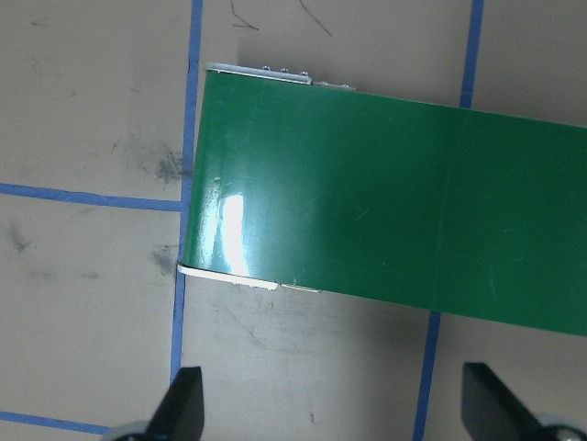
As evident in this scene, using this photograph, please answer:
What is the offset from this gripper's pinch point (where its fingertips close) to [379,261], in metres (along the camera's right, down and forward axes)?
(0.050, -0.027, 0.159)

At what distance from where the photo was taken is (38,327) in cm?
42.5

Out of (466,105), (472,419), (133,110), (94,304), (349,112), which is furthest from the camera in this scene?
(94,304)

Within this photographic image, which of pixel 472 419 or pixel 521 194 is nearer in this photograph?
pixel 472 419

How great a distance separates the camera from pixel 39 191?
1.339ft

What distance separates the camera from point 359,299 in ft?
1.30

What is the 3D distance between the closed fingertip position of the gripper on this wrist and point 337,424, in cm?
28.9

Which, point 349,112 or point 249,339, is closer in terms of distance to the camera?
point 349,112

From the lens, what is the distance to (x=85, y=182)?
403 millimetres

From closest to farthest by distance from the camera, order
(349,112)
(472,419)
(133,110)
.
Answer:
(472,419) → (349,112) → (133,110)

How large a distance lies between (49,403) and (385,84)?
18.00 inches

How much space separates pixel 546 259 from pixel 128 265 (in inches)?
14.19

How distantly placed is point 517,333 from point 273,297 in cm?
22.7

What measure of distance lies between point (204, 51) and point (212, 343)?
0.892 ft

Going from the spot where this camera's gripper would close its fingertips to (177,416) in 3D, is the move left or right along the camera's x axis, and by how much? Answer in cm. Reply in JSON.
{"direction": "left", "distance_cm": 4.5}

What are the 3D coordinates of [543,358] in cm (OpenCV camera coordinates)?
(22.7, 12.8, 39.0)

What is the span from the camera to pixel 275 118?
1.033 feet

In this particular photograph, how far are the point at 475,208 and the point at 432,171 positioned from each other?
0.04 metres

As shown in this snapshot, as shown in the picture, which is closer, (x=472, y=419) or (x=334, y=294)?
(x=472, y=419)

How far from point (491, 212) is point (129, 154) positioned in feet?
1.04

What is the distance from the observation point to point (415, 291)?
31.9 cm

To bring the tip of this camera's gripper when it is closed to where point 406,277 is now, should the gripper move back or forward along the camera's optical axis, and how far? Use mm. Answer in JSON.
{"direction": "forward", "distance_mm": 159}

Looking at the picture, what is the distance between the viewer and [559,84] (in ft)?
1.18

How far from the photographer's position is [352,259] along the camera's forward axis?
1.054ft

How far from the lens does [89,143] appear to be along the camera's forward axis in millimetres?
399

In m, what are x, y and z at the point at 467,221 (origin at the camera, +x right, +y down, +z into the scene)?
(0.126, 0.002, 0.314)

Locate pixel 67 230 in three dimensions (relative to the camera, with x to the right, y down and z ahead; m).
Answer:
(-0.223, 0.010, 0.410)
